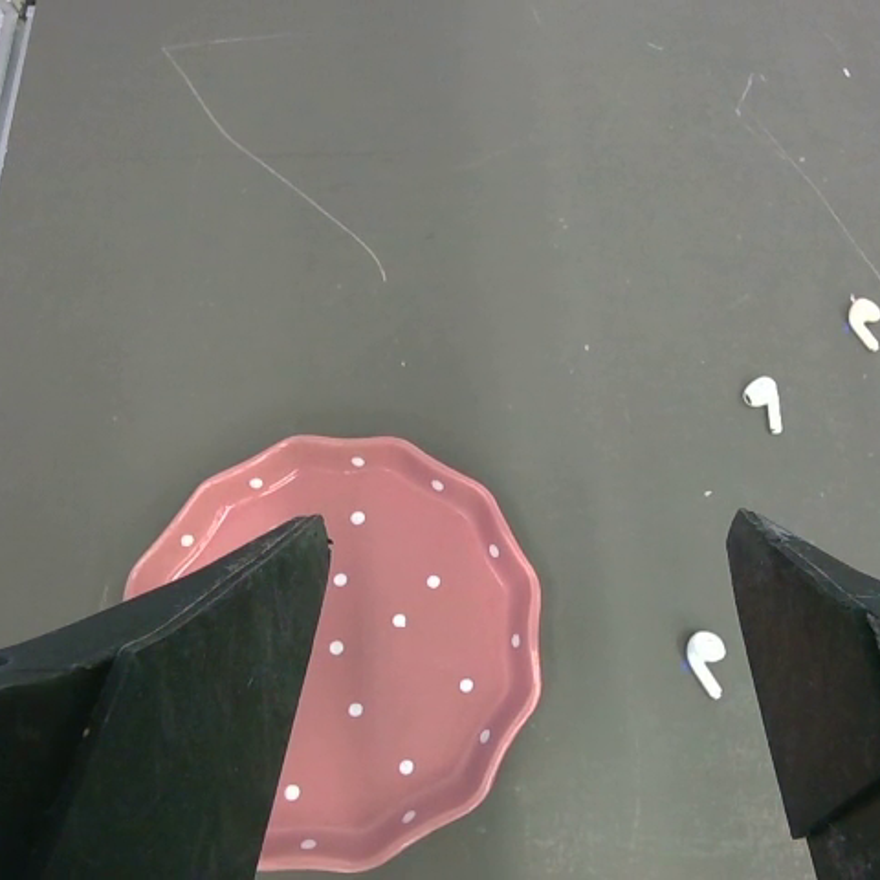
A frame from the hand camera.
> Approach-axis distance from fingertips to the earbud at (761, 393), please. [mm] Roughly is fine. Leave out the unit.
201
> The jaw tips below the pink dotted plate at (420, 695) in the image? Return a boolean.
false
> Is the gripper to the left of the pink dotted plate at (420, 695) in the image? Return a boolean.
false
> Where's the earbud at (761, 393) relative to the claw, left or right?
right
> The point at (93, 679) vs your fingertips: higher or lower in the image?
lower
